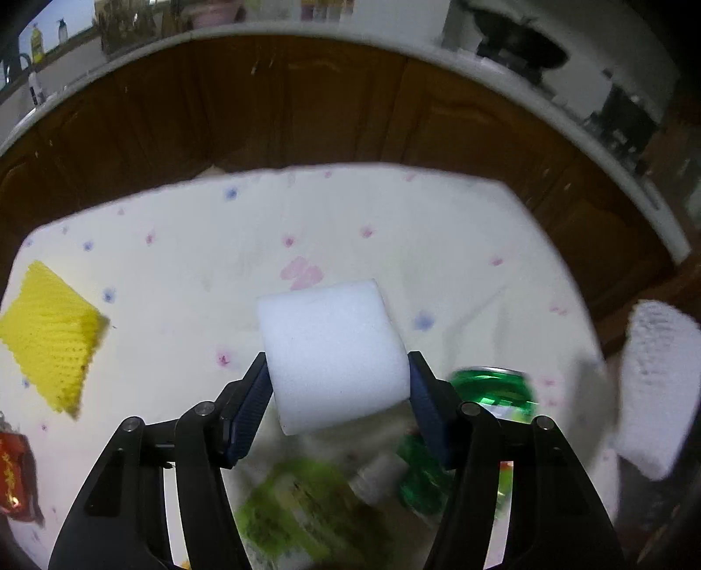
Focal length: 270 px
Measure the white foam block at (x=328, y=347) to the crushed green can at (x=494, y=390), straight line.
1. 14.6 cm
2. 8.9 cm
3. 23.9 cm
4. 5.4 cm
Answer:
2
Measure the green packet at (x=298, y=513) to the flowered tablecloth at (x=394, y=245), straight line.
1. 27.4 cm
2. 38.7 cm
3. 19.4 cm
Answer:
3
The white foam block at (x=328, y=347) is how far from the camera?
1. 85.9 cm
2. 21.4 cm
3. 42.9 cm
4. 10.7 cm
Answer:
4
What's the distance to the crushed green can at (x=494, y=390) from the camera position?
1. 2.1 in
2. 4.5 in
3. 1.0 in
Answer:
2
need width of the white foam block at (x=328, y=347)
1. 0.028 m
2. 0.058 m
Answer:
2
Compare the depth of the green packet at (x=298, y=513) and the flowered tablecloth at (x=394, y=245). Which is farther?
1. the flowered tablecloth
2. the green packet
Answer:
1
